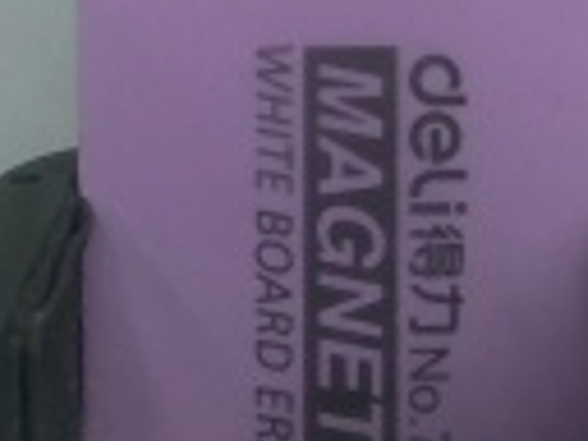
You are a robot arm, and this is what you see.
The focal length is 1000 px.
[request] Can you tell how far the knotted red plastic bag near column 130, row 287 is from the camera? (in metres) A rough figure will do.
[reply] not in frame
